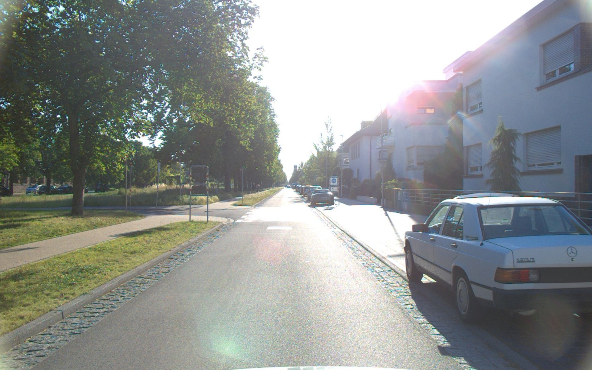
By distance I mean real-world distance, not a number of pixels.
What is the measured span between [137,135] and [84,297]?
16.0m

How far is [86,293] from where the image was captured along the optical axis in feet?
22.7

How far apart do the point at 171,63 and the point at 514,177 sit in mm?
13088

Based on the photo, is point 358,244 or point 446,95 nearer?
point 358,244

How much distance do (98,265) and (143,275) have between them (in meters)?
1.05

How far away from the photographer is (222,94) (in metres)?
18.1

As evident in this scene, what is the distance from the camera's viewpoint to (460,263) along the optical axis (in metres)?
6.01

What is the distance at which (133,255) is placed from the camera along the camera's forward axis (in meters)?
10.9

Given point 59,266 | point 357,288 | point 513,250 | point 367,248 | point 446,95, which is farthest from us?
point 446,95

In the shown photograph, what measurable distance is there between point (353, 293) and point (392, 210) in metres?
20.3

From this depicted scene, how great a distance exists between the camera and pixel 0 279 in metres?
7.68

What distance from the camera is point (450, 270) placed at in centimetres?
633

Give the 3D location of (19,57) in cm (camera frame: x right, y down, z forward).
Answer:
(-602, -254, 1064)

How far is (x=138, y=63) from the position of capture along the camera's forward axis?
16.7 meters

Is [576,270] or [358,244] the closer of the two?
[576,270]

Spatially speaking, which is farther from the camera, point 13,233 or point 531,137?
point 531,137

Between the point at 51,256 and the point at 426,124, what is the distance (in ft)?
106

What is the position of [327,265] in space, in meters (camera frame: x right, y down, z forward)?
(0.52, 1.57, 9.87)

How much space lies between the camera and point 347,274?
8.75m

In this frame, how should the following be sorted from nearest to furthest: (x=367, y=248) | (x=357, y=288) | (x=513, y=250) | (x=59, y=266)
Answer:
(x=513, y=250), (x=357, y=288), (x=59, y=266), (x=367, y=248)

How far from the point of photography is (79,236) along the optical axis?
1371cm

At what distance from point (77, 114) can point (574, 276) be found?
19517 millimetres

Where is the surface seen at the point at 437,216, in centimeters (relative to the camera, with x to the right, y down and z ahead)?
(203, 49, 743)
